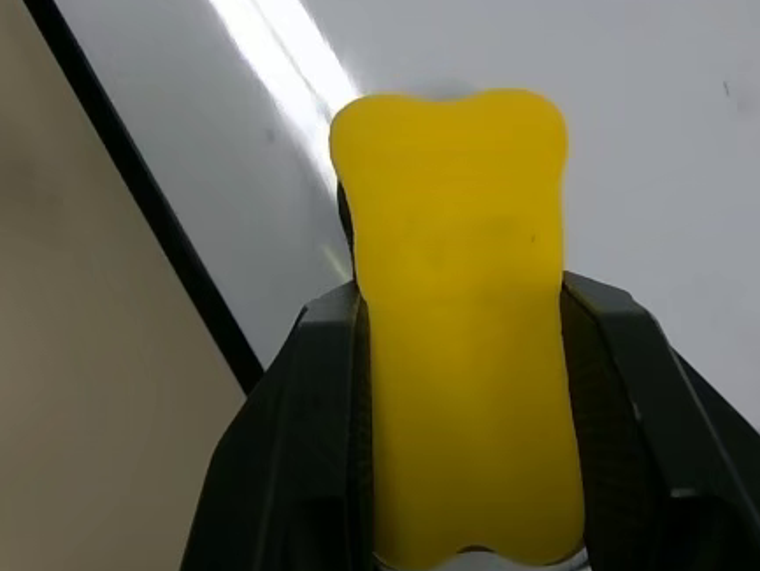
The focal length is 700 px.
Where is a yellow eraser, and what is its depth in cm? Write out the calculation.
Location: (457, 331)
Opposite edges: (447, 101), (466, 550)
Apparent span = √((466 - 447)² + (550 - 101)²) = 449 px
Physical span ≈ 6.1 cm
Distance from the camera = focal length · physical span / apparent span = 700 · 6.1 / 449 = 9.5 cm
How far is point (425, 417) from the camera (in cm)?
8.8
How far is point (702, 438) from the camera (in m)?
0.065
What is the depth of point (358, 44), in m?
0.126
